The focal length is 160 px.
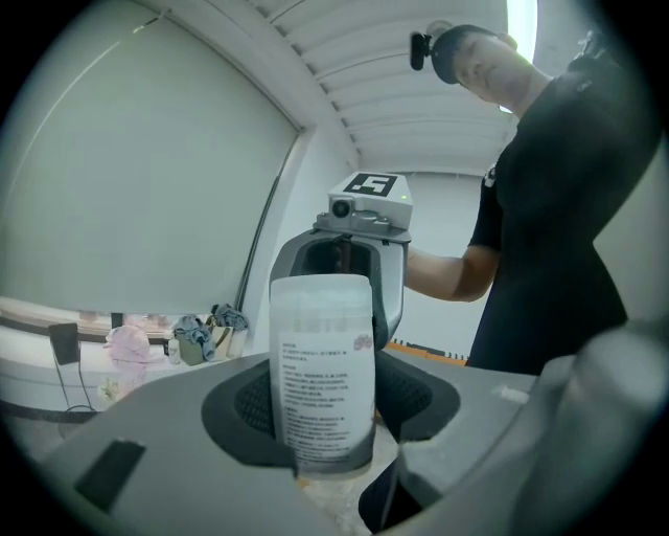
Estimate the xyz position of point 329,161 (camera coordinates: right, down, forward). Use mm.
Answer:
(-50, -1233, 1643)

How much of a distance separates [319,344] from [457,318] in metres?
1.931

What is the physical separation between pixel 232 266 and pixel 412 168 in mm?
2364

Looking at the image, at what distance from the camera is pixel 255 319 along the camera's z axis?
1155mm

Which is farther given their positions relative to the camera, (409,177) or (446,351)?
(409,177)

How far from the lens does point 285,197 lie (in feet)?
4.236

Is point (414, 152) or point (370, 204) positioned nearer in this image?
point (370, 204)

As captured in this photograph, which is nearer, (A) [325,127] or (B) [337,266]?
(B) [337,266]

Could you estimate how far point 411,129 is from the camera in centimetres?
134.8

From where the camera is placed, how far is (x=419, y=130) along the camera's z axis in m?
1.322

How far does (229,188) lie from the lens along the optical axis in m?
1.043

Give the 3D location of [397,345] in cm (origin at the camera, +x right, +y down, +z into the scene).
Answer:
(65.6, 81.5, 146.2)

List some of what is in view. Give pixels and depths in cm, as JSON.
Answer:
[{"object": "container", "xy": [322, 365], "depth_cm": 6.5}]

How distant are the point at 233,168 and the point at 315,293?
148.3 centimetres

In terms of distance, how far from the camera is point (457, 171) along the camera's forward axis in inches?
58.54

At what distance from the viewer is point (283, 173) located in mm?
1382

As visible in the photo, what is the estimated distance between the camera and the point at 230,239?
3.757 ft

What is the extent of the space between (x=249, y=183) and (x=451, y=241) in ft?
7.078
